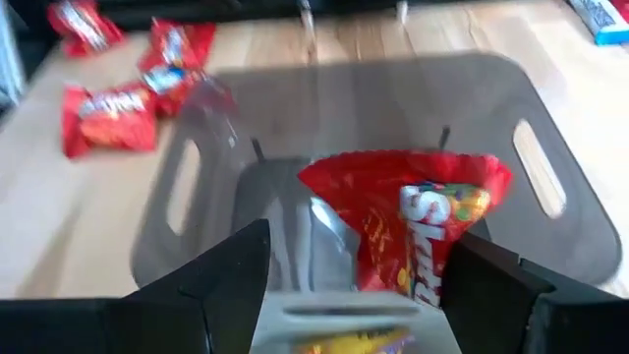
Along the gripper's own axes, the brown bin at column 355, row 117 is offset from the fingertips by one inch to the right, one inch up and five inches forward.
